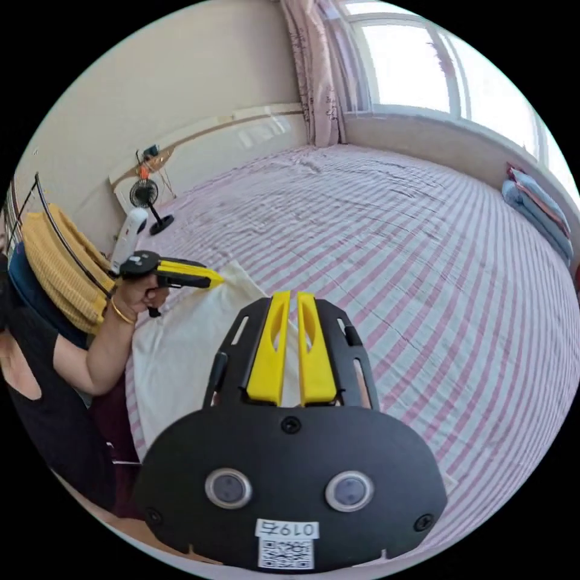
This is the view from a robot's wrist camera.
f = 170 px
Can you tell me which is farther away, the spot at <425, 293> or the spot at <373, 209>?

spot at <373, 209>

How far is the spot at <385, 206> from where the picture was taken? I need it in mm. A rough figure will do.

525

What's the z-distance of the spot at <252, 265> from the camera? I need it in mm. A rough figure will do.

466

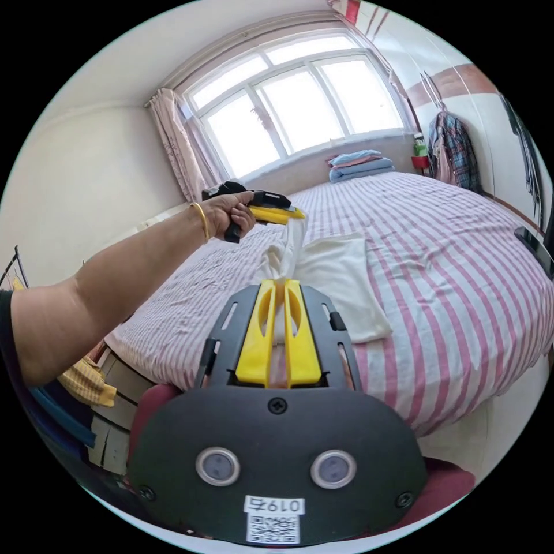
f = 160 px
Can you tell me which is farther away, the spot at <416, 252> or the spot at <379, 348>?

spot at <416, 252>

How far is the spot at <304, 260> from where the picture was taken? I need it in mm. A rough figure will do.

521

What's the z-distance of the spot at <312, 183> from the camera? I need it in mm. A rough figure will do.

2160

